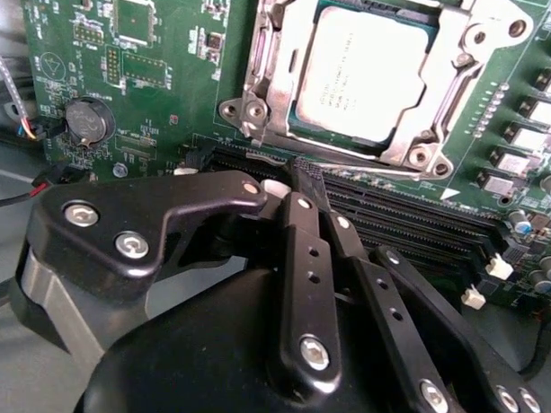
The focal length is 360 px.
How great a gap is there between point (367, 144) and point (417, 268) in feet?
0.241

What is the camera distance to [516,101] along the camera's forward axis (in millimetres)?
134

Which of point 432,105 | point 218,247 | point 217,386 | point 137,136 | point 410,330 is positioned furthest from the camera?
point 137,136

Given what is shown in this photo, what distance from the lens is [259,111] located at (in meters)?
0.146

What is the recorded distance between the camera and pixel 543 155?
0.142 m

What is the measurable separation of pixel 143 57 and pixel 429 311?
0.478 ft

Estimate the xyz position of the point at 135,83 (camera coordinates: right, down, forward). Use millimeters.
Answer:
(-62, -55, 156)

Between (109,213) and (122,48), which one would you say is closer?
(109,213)

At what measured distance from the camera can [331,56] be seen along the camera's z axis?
12.9cm

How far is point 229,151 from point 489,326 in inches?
6.04

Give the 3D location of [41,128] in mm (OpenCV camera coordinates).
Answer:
(-109, -36, 163)

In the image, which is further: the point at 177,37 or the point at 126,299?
the point at 177,37

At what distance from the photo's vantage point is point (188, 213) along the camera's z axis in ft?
0.300

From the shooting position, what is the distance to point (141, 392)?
5.3 centimetres

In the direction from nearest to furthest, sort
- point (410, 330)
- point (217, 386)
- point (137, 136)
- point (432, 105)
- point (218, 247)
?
point (217, 386) < point (410, 330) < point (218, 247) < point (432, 105) < point (137, 136)

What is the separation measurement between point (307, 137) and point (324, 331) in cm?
9.8

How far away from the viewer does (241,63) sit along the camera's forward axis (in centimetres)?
14.4

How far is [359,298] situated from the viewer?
0.095 metres

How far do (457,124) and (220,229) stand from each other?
103 millimetres

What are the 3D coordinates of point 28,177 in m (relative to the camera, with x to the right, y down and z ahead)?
(-0.134, -0.016, 0.188)

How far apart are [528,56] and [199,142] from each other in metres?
0.133

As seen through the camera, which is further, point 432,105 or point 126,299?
point 432,105

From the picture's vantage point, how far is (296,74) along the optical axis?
0.445 feet
